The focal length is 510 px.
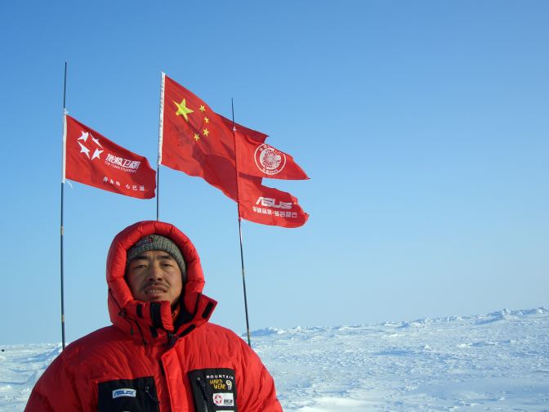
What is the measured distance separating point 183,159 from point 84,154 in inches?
59.7

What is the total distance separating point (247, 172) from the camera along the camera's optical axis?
28.3 feet

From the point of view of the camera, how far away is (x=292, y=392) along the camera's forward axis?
822 cm

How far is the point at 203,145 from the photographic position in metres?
8.42

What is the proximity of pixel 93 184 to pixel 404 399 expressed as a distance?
5.64m

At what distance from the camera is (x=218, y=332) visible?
241 cm

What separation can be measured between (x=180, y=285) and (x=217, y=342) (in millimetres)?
329

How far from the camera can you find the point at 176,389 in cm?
204

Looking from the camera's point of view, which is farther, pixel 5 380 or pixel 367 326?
pixel 367 326

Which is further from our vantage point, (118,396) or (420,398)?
(420,398)

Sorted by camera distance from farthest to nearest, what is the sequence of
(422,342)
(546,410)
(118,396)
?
1. (422,342)
2. (546,410)
3. (118,396)

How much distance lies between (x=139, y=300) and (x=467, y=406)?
5775 millimetres

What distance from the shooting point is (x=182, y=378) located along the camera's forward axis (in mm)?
2104

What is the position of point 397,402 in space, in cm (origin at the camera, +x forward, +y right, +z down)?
(716, 171, 273)

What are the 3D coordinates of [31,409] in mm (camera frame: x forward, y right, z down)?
(1998, -943, 788)

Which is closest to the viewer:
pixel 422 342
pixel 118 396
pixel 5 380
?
pixel 118 396

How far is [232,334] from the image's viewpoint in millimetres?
2469

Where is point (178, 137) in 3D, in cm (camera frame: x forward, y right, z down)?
(823, -153, -109)

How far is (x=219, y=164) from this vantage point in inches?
334

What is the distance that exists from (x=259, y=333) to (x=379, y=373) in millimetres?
13984

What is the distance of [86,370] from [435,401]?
6181 mm

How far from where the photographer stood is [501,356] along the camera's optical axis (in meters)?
10.7
